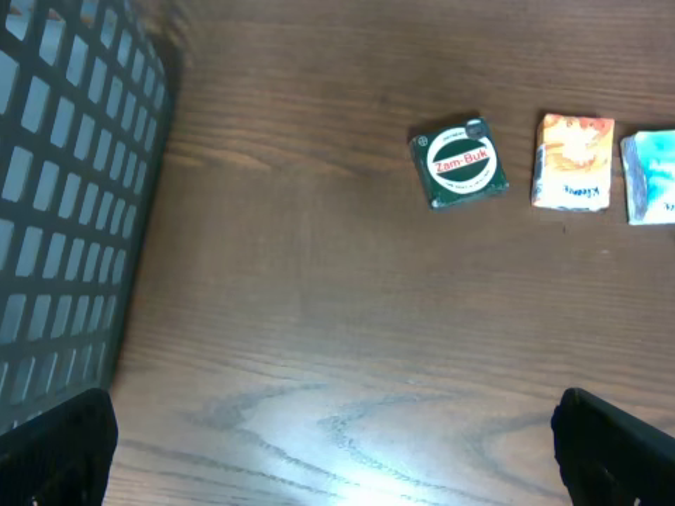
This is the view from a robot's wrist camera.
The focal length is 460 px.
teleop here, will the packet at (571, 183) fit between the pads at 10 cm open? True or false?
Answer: True
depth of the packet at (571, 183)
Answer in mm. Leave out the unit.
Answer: 361
